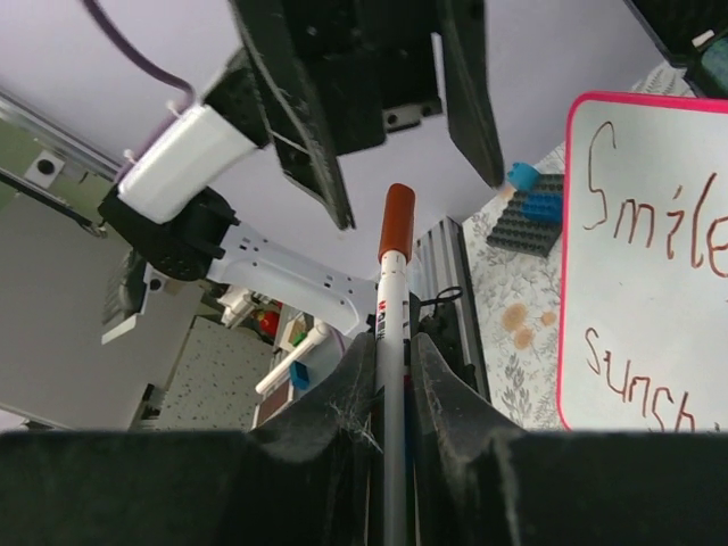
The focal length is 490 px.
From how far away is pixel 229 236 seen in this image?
55.6 cm

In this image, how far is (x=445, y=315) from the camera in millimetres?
733

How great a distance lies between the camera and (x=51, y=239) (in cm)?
256.4

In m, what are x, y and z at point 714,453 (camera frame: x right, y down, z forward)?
(0.024, 0.012, 0.031)

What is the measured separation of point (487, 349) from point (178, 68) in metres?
0.59

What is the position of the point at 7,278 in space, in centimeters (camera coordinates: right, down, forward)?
(-163.1, 2.4, 234.8)

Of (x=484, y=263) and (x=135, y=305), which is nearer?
(x=484, y=263)

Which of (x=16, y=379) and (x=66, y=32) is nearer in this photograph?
(x=66, y=32)

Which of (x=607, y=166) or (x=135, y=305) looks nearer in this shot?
(x=607, y=166)

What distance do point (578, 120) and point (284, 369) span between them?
2.809 feet

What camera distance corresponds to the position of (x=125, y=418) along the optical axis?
2.31m

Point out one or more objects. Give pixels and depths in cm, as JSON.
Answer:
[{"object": "marker", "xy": [396, 273], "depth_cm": 15.6}]

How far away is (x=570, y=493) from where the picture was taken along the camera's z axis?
30mm

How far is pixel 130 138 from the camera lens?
81.9 cm

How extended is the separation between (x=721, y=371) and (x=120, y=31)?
785mm

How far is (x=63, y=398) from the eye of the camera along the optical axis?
2215 millimetres

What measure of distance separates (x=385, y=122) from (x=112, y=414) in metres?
2.43

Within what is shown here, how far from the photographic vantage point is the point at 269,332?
9.458 ft
